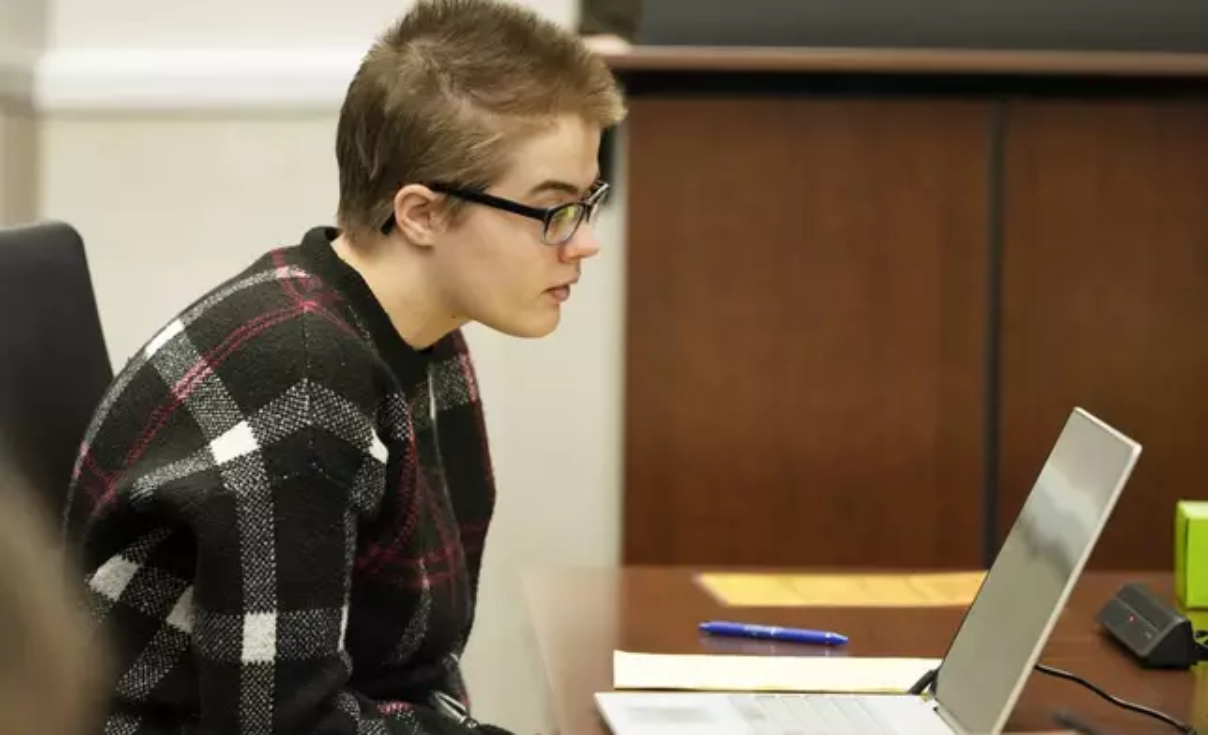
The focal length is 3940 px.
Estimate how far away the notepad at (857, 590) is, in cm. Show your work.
Opposite edges: (702, 588), (978, 588)
Real size across the line of sight ≈ 24.1 cm
Size in pixels = 978 − 702 = 276 px
Depth = focal length × real size ÷ size in pixels = 3940 × 24.1 ÷ 276 = 344.0 cm
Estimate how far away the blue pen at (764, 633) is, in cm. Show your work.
Opposite edges: (698, 627), (848, 641)
Real size across the line of sight ≈ 12.3 cm
Size in pixels = √((848 − 698)² + (641 − 627)²) = 151 px
Depth = focal length × real size ÷ size in pixels = 3940 × 12.3 ÷ 151 = 320.9 cm
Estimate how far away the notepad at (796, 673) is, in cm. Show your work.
Opposite edges: (613, 669), (920, 675)
Real size across the line of sight ≈ 24.2 cm
Size in pixels = √((920 − 613)² + (675 − 669)²) = 307 px
Depth = focal length × real size ÷ size in pixels = 3940 × 24.2 ÷ 307 = 310.6 cm
